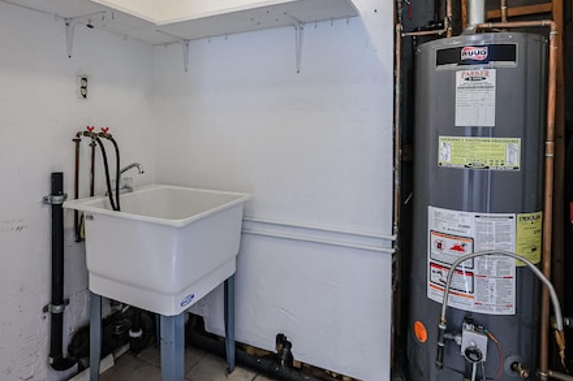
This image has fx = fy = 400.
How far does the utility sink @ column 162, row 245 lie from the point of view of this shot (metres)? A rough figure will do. 1.28 m
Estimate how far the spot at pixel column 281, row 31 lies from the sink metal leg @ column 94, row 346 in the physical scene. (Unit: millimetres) 1412 mm
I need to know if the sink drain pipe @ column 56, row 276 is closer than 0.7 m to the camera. No
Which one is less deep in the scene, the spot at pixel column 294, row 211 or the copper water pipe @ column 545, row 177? The copper water pipe @ column 545, row 177
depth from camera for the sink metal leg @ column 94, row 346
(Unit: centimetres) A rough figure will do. 147 cm
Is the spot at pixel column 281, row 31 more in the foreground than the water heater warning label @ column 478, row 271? No
